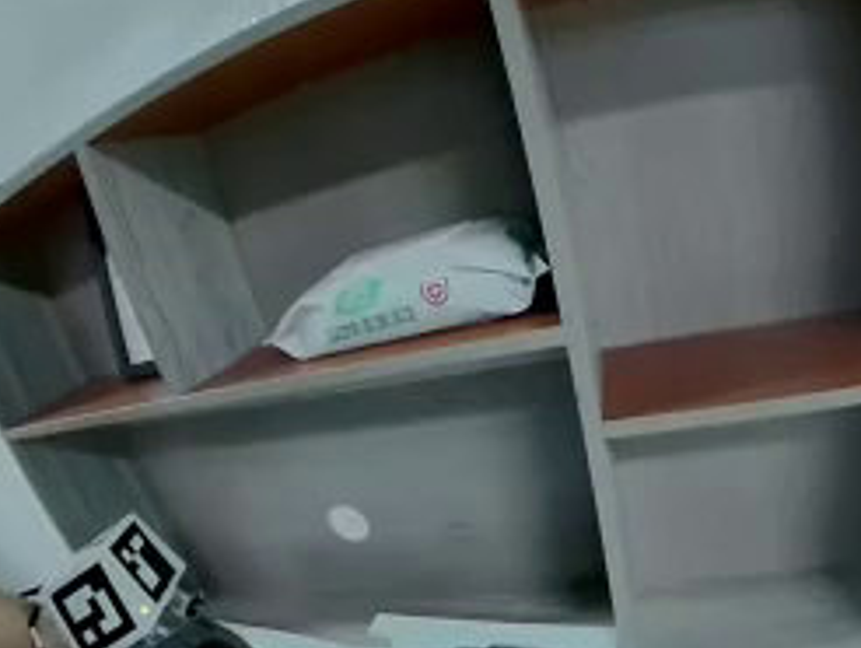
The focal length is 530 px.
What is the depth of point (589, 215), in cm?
39.0
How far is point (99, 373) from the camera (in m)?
0.557
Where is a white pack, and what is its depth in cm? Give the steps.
Location: (393, 292)
Edge pixels: (394, 243), (414, 339)
Span in pixels = √((414 − 394)² + (339 − 243)²) = 98 px
Actual span ≈ 6.5 cm
Distance = focal length × actual span ÷ span in pixels = 530 × 6.5 ÷ 98 = 35.2 cm
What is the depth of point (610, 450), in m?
0.332
